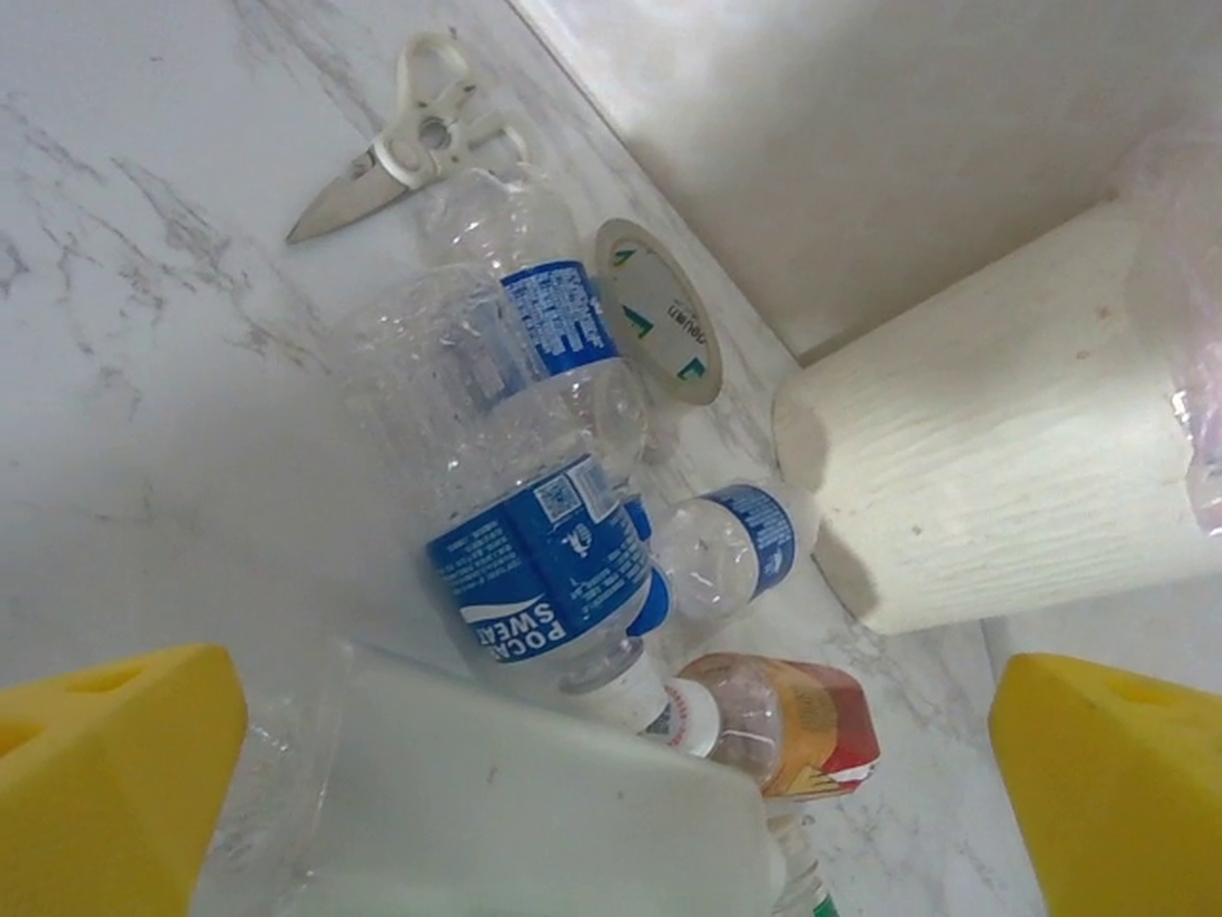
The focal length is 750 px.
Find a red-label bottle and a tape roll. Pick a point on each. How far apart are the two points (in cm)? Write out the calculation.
Red-label bottle: pixel (804, 717), depth ≈ 30.0 cm
Tape roll: pixel (657, 306), depth ≈ 40.7 cm
Offset in the image plane ≈ 19.3 cm
Depth offset = 40.7 − 30.0 = 10.7 cm
Total distance = √(offset in the image plane² + depth offset²) = √(19.3² + 10.7²) = 22.1 cm
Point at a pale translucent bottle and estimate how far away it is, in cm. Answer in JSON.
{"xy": [533, 812], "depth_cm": 17.8}
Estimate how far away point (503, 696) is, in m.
0.19
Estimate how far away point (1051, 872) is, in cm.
8.4
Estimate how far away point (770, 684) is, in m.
0.30
